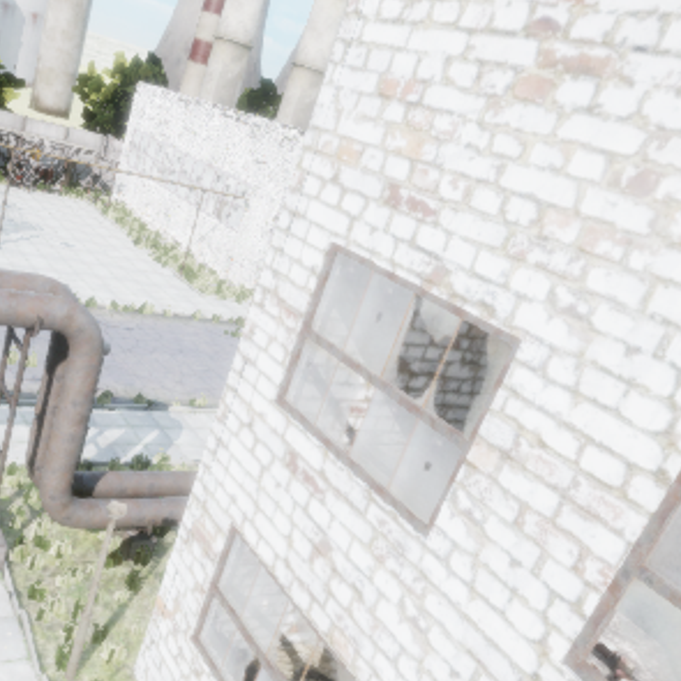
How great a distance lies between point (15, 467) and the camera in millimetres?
15100

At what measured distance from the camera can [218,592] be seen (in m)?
10.00

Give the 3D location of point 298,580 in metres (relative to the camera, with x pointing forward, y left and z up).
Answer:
(8.67, 0.53, -2.88)

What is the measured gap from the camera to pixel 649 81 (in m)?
6.29

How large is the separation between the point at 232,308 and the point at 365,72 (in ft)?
88.5

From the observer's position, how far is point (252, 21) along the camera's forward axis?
53232 millimetres

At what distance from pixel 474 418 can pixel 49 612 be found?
8.10m

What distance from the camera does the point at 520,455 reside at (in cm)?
670

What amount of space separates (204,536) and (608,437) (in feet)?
20.0

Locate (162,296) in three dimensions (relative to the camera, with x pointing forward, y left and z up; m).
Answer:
(32.98, 8.20, 1.95)

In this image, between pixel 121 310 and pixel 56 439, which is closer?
pixel 56 439

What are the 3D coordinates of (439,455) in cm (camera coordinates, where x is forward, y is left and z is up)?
(1274, -154, -197)

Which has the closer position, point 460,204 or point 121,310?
point 460,204

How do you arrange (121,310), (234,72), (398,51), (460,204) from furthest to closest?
(234,72), (121,310), (398,51), (460,204)

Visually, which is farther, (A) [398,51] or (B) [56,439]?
(B) [56,439]

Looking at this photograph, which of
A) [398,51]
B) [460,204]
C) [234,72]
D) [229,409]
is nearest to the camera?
[460,204]

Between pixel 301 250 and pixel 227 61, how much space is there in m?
48.4

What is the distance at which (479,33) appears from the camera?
7.56 meters

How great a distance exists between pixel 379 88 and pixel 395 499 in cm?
441

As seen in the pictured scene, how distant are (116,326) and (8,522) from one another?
1382 cm

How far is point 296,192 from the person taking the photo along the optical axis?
371 inches

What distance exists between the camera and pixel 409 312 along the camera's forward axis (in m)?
11.4

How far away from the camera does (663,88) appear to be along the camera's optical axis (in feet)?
20.4
